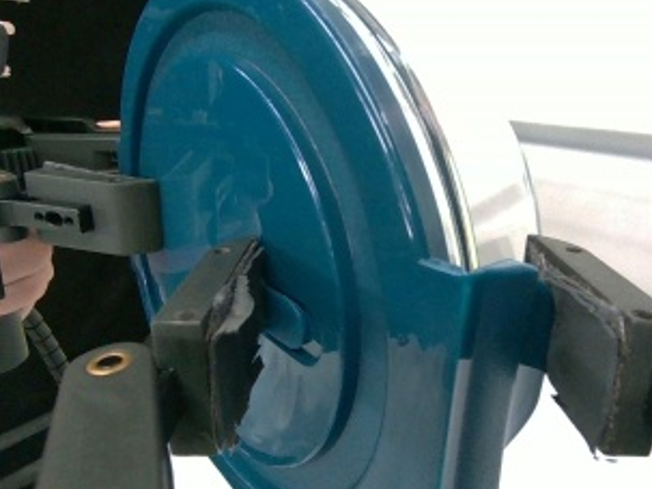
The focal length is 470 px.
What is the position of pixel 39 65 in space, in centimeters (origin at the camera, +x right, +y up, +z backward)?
(-61.7, 38.7, -103.9)

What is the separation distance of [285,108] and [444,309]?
49mm

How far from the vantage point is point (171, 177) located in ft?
0.50

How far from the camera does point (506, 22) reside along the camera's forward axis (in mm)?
478

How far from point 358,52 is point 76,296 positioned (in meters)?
1.41

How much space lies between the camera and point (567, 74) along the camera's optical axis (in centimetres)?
42.0

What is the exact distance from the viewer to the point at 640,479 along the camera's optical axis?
0.25 meters

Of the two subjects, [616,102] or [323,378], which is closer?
[323,378]

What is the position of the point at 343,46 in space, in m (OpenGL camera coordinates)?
(0.003, 0.032, -0.074)

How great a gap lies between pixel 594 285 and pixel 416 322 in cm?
2.9

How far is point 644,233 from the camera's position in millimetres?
300

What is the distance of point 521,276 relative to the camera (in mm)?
66

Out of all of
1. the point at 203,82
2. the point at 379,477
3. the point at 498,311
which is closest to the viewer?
the point at 498,311

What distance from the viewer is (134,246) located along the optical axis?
0.16 m

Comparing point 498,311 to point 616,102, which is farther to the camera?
point 616,102

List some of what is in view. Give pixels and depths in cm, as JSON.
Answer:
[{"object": "lid", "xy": [252, 201], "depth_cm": 10.3}]

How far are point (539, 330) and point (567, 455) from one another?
24.9 cm

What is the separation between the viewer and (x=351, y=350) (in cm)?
8.3
